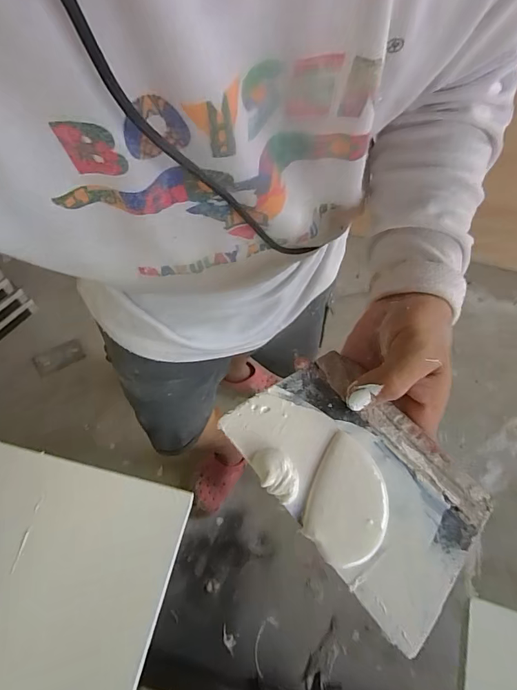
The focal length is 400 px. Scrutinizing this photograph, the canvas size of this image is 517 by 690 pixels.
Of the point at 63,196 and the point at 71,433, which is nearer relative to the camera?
the point at 63,196

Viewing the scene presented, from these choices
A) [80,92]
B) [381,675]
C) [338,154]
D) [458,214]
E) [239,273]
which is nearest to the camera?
[80,92]

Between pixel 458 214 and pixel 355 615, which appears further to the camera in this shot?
pixel 355 615

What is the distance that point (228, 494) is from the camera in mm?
1117

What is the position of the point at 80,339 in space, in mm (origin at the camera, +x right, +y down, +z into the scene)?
(-596, -20, 1353)

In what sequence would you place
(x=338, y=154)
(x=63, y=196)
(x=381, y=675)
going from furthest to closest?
(x=381, y=675), (x=338, y=154), (x=63, y=196)

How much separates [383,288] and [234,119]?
0.544 ft

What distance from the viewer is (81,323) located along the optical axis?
53.91 inches

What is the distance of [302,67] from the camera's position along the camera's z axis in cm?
20.9

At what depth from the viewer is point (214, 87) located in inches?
7.40

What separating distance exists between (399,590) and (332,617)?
3.235 feet

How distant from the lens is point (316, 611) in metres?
1.00

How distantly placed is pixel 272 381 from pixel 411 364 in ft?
3.33

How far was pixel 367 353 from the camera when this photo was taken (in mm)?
291

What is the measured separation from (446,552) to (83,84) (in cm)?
28.3

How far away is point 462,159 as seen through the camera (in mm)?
310

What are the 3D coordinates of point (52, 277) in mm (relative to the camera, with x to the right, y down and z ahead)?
(-695, -229, 1357)

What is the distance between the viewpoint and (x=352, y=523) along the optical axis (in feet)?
0.68

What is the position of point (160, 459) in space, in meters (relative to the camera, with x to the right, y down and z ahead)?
(-0.280, 0.330, 1.157)

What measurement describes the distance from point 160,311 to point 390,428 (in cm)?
31.5

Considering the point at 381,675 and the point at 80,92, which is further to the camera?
the point at 381,675

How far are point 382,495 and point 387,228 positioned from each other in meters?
0.21

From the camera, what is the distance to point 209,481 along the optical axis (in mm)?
1106
